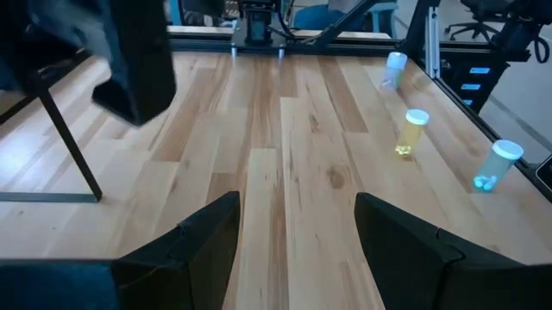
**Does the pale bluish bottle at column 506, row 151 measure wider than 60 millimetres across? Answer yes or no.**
No.

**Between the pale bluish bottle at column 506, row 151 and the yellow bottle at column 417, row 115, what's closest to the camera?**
pale bluish bottle

